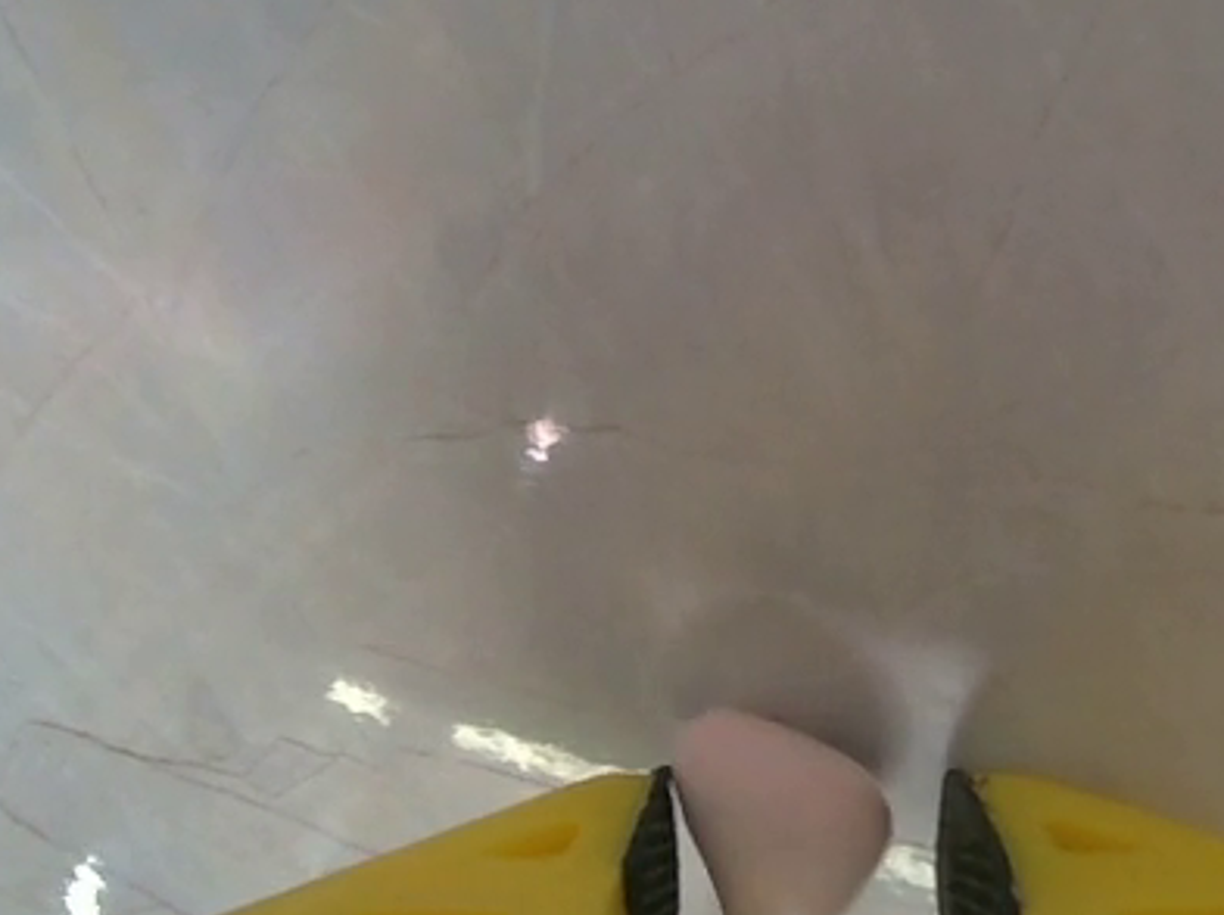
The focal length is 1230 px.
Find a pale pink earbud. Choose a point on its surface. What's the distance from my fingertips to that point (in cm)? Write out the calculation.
Where the fingertips would meet: pixel (811, 835), depth ≈ 9.3 cm
Pale pink earbud: pixel (789, 820), depth ≈ 8.8 cm
Forward = object depth - fingertip depth = 8.8 - 9.3 = -0.5 cm
Right of the fingertips ≈ -0.2 cm
Down from the fingertips ≈ -0.3 cm
Straight-line distance = √(forward² + right² + down²) = √((-0.5)² + (-0.2)² + (-0.3)²) = 0.6 cm
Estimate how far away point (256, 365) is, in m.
0.089
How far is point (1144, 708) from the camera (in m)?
0.083
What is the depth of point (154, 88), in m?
0.082
